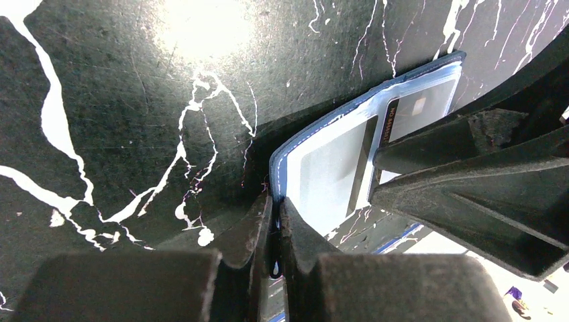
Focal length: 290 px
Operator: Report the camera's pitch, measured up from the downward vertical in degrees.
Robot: about 50°
